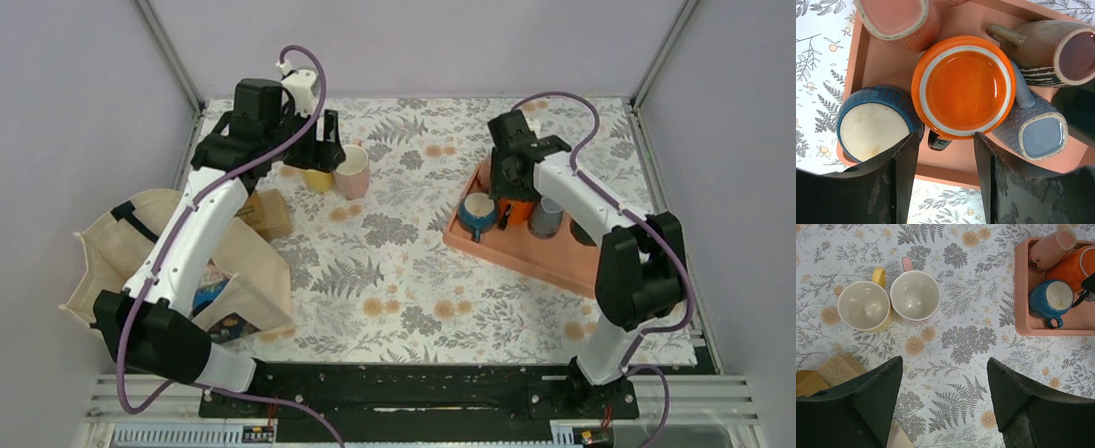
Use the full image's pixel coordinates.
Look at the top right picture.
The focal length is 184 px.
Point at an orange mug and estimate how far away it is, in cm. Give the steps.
Position in the image: (964, 88)
Opposite edges: (914, 103), (1013, 70)
Size in pixels = sqrt((1013 - 914)^2 + (103 - 70)^2) = 104 px
Real size ≈ 7.9 cm
Distance = focal length * real size / size in pixels = 184 * 7.9 / 104 = 14.0 cm
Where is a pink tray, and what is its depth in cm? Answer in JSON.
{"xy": [954, 175], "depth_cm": 25.2}
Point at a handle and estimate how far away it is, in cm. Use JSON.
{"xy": [936, 140], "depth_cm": 17.4}
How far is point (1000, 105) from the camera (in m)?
0.14
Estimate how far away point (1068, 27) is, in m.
0.13
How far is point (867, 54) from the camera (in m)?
0.20
